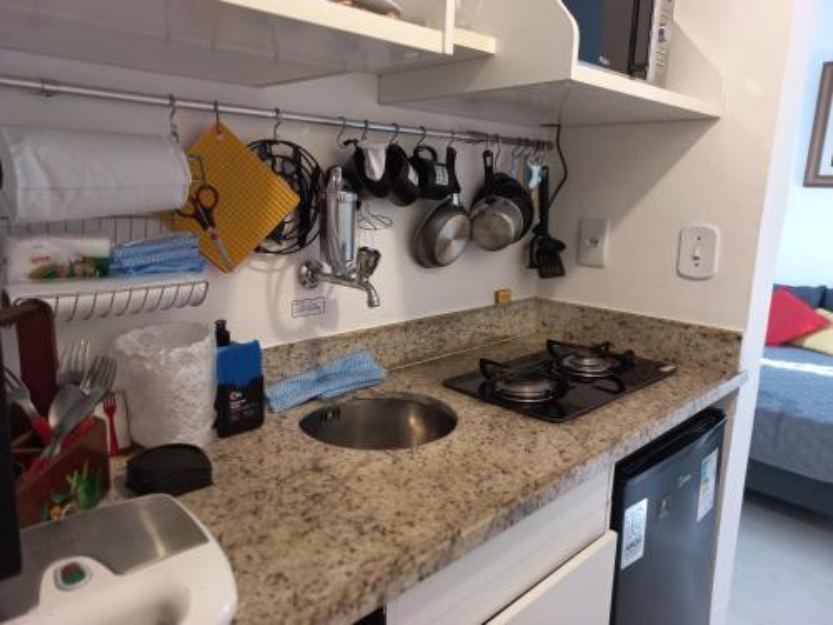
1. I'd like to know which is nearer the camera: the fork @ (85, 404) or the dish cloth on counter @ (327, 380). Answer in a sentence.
Depth-wise, of the fork @ (85, 404) and the dish cloth on counter @ (327, 380), the nearer is the fork.
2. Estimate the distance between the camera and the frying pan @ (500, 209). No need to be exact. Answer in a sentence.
The camera is separated from the frying pan @ (500, 209) by 2.0 metres.
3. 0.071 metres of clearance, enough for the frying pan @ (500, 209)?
no
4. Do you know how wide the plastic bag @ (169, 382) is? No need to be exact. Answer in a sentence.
The plastic bag @ (169, 382) has a width of 0.2 metres.
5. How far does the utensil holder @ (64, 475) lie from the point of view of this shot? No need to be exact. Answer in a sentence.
The distance from the camera to the utensil holder @ (64, 475) comes out to 1.2 metres.
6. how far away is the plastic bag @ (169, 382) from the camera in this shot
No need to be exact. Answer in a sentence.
The depth of the plastic bag @ (169, 382) is 1.3 metres.
